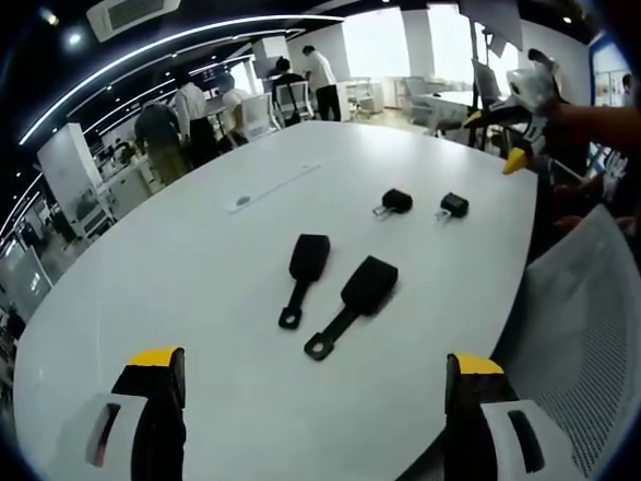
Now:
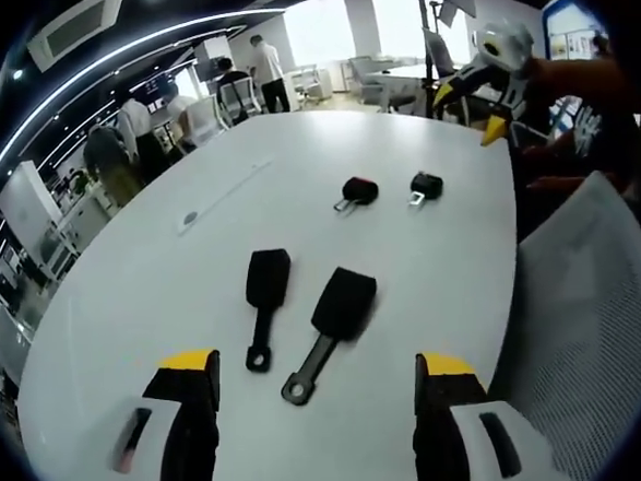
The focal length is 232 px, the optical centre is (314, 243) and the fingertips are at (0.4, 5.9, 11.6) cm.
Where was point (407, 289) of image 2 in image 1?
[424, 284]
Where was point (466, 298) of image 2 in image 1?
[474, 301]
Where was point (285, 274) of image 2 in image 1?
[324, 257]
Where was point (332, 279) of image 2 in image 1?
[363, 264]
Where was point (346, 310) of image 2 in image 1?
[372, 287]
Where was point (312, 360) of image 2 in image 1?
[335, 325]
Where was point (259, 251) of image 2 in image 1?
[305, 235]
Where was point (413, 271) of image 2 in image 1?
[431, 271]
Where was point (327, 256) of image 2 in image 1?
[361, 248]
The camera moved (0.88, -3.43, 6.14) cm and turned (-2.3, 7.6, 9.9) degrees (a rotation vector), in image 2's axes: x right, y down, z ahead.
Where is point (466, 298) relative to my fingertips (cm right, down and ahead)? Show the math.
Match in image 1: (474, 301)
Lens distortion: too large to triangulate
Estimated depth: about 23.5 cm
Right of the camera: about 18.6 cm
Down from the camera: about 6.8 cm
From the fingertips = (right, down, depth) - fingertips = (18.6, 6.8, 23.5) - (0.4, 5.9, 11.6) = (18.2, 0.9, 11.9) cm
Between the fingers? no
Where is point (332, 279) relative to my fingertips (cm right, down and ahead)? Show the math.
Match in image 1: (363, 264)
Lens distortion: small
Without the rotation = (363, 264) rotated by (2.3, -7.6, -9.9) degrees = (334, 248)
Shift in y = 248 - 279 = -31 px
Pixels from centre = 248 - 243 = 5 px
Depth = (focal length * move down - pixels from centre * move ahead) / shift = (232 * (-3.43) - 5 * 6.14) / (-31) = (-795.76 - 30.7) / (-31) = -826.46 / (-31) = 26.7 cm
Right of the camera = (x - centre x) * depth / focal length = (332 - 314) * 26.7 / 232 = 2.1 cm
Down from the camera = (y - centre y) * depth / focal length = (279 - 243) * 26.7 / 232 = 4.1 cm
From the fingertips = (right, down, depth) - fingertips = (2.1, 4.1, 26.7) - (0.4, 5.9, 11.6) = (1.7, -1.8, 15.1) cm
Between the fingers? no
